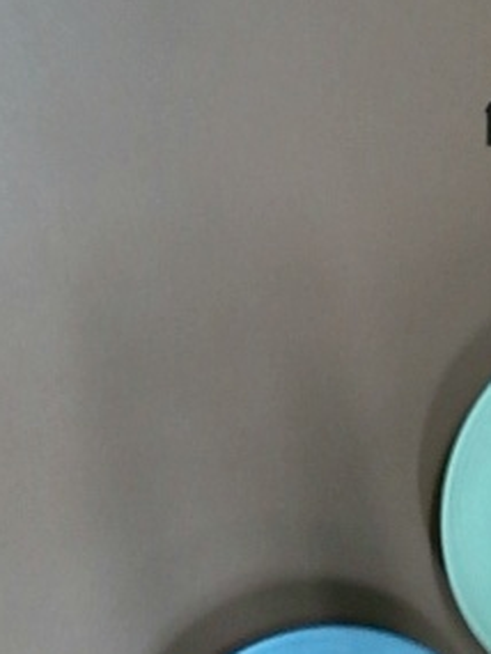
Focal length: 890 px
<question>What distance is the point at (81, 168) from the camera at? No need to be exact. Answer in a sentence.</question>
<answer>The point at (81, 168) lies at roughly 41 cm from the camera.</answer>
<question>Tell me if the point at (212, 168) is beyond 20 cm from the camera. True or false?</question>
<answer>True.</answer>
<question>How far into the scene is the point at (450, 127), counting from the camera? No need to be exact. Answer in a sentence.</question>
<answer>The point at (450, 127) appears at a camera distance of 46 cm.</answer>
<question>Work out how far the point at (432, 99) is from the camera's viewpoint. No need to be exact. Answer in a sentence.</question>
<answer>The distance from the camera to the point at (432, 99) is 46 cm.</answer>
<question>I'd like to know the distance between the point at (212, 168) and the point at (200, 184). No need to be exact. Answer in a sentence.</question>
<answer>The Euclidean distance from the point at (212, 168) to the point at (200, 184) measures 1 cm.</answer>
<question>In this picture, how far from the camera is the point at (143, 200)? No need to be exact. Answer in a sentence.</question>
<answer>The point at (143, 200) appears at a camera distance of 42 cm.</answer>
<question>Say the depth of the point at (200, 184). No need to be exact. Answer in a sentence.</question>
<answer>The z-distance from the camera to the point at (200, 184) is 43 cm.</answer>
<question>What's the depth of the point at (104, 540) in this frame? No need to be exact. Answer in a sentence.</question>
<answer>Along the camera's viewing axis, the point at (104, 540) is 42 cm out.</answer>
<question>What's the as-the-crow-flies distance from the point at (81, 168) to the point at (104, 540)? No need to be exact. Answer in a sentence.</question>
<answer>The segment joining the point at (81, 168) and the point at (104, 540) has a length of 18 cm.</answer>
